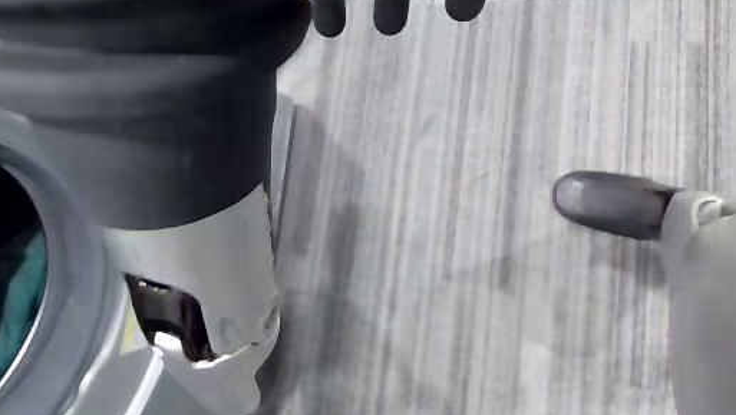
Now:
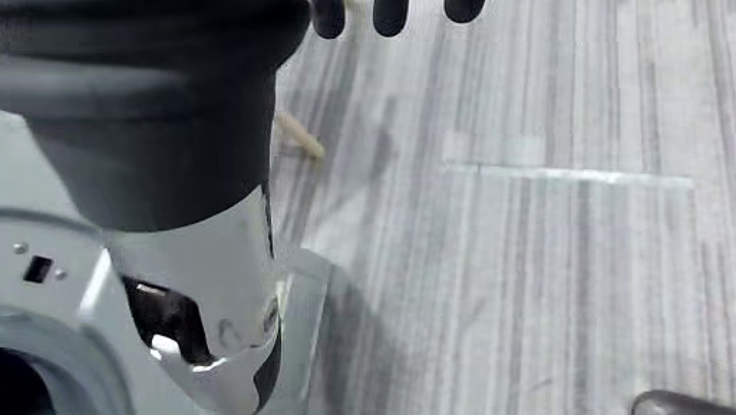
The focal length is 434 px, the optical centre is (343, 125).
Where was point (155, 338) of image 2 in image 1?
on the gripper
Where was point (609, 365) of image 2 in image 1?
[538, 156]
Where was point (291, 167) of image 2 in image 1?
hidden
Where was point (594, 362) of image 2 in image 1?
[526, 155]
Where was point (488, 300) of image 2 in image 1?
[436, 116]
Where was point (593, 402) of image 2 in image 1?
[523, 187]
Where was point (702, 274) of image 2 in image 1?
[628, 71]
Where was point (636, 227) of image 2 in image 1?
[573, 35]
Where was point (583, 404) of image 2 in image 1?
[514, 189]
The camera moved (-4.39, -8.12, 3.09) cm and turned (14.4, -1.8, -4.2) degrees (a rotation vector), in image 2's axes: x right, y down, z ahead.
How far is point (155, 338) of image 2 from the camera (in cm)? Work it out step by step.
In image 1: it moves with the camera, so can't triangulate
Depth by eye ~ 6.8 cm
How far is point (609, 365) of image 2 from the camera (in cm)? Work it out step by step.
In image 1: (538, 156)
Lens distortion: small
Without the rotation = (538, 156) rotated by (-14.4, 1.8, 4.2) degrees = (559, 288)
Disparity in y = 288 - 365 = -77 px
Pixels from centre = 288 - 125 = 163 px
Depth = (focal length * move down - pixels from centre * move ahead) / disparity = (434 * (-8.12) - 163 * 3.09) / (-77) = (-3524.08 - 503.67) / (-77) = -4027.75 / (-77) = 52.3 cm
